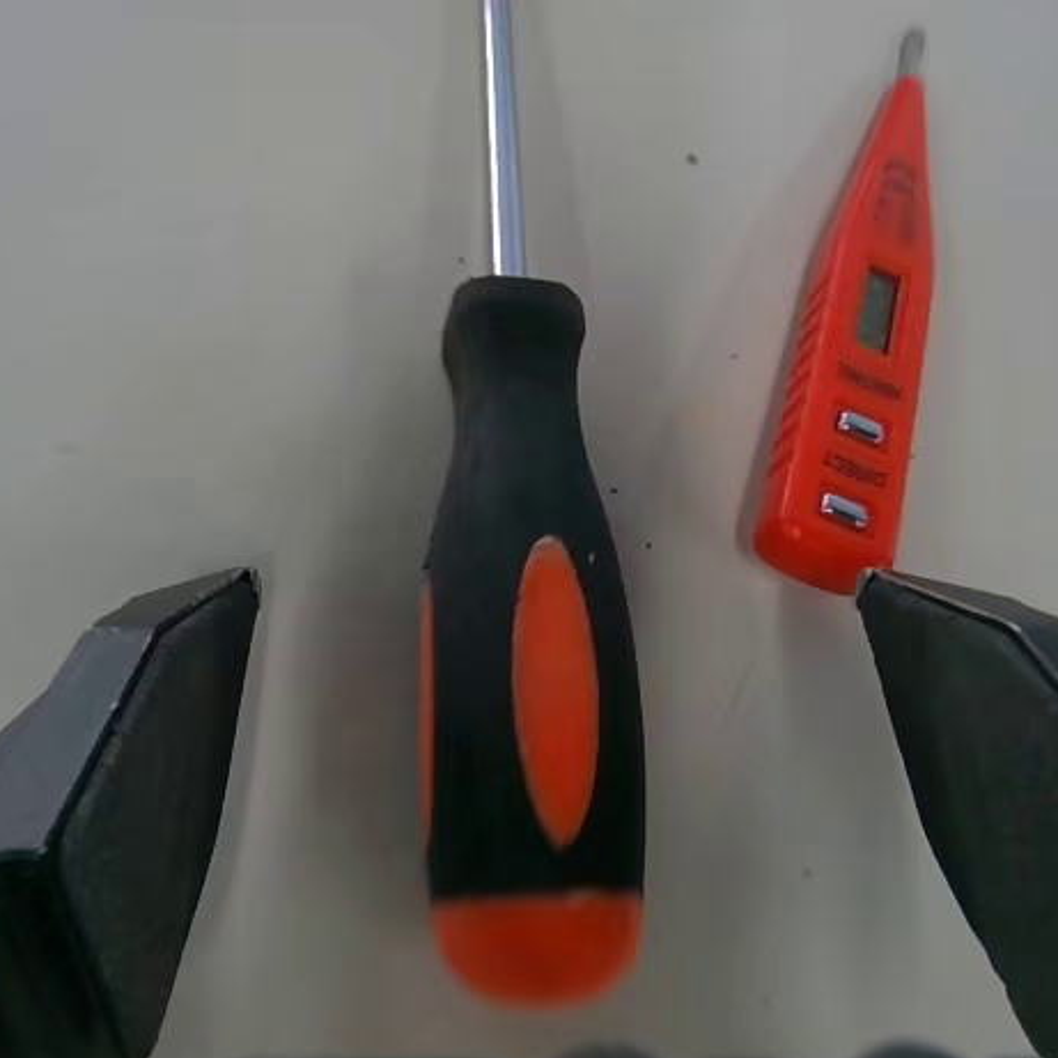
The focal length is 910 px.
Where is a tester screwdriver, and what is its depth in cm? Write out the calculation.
Pixel: (848, 389)
Endpoints: (800, 302), (927, 321)
Apparent span = √((927 - 800)² + (321 - 302)²) = 128 px
True span ≈ 1.7 cm
Distance = focal length · true span / apparent span = 910 · 1.7 / 128 = 12.1 cm
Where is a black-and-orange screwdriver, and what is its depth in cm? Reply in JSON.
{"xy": [531, 712], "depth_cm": 8.6}
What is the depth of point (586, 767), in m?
0.086
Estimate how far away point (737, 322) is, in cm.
12.9
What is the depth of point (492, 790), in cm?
8.4
